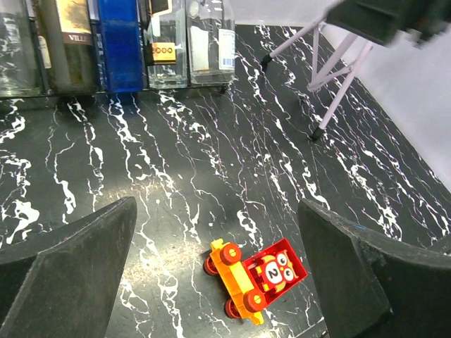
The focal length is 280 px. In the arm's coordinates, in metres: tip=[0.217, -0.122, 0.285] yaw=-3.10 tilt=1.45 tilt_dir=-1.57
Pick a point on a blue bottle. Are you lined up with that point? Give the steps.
Blue bottle: at (118, 14)
Where the gripper would land, going straight down: (151, 289)
Gap right in the picture ≈ -0.123 m
Gap up in the picture ≈ 0.372 m
Picture right, in the arm's axes = (cos(yaw), sin(yaw)) = (cos(-3.10), sin(-3.10)) = (-0.999, -0.042)
Picture up, in the arm's axes = (-sin(yaw), cos(yaw)) = (0.042, -0.999)
Move = gap right × picture right + gap up × picture up = -0.123 × (-0.999, -0.042) + 0.372 × (0.042, -0.999) = (0.139, -0.366) m
Goal = tip + move = (0.217, -0.122) + (0.139, -0.366) = (0.356, -0.488) m
Length of the move = √(0.139² + (-0.366)²) = 0.392 m
Lined up (within 0.02 m)? 0.392 ≥ 0.02, so no
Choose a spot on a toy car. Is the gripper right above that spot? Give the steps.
Toy car: at (256, 281)
Where the gripper would land, going straight down: (151, 289)
Gap right in the picture ≈ 0.143 m
Gap up in the picture ≈ 0.016 m
Picture right, in the arm's axes = (cos(yaw), sin(yaw)) = (cos(-3.10), sin(-3.10)) = (-0.999, -0.042)
Picture up, in the arm's axes = (-sin(yaw), cos(yaw)) = (0.042, -0.999)
Move = gap right × picture right + gap up × picture up = 0.143 × (-0.999, -0.042) + 0.016 × (0.042, -0.999) = (-0.142, -0.022) m
Goal = tip + move = (0.217, -0.122) + (-0.142, -0.022) = (0.075, -0.144) m
Length of the move = √((-0.142)² + (-0.022)²) = 0.144 m
Lined up (within 0.02 m)? 0.144 ≥ 0.02, so no
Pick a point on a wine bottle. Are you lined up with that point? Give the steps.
Wine bottle: at (68, 49)
Where the gripper would land, going straight down: (151, 289)
Gap right in the picture ≈ -0.178 m
Gap up in the picture ≈ 0.305 m
Picture right, in the arm's axes = (cos(yaw), sin(yaw)) = (cos(-3.10), sin(-3.10)) = (-0.999, -0.042)
Picture up, in the arm's axes = (-sin(yaw), cos(yaw)) = (0.042, -0.999)
Move = gap right × picture right + gap up × picture up = -0.178 × (-0.999, -0.042) + 0.305 × (0.042, -0.999) = (0.191, -0.297) m
Goal = tip + move = (0.217, -0.122) + (0.191, -0.297) = (0.408, -0.419) m
Length of the move = √(0.191² + (-0.297)²) = 0.353 m
Lined up (within 0.02 m)? 0.353 ≥ 0.02, so no
